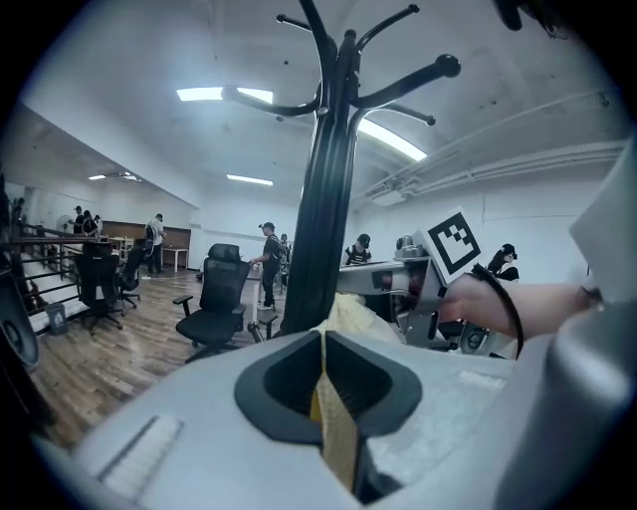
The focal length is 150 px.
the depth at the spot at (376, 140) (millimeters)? Approx. 2215 millimeters
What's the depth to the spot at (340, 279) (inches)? Approx. 6.8 inches
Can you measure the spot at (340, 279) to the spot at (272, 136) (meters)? Approx. 3.468 meters
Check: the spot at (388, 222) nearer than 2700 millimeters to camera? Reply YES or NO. NO
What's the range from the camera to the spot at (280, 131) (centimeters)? Approx. 232.6 centimeters
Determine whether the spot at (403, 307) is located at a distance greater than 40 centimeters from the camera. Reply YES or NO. NO
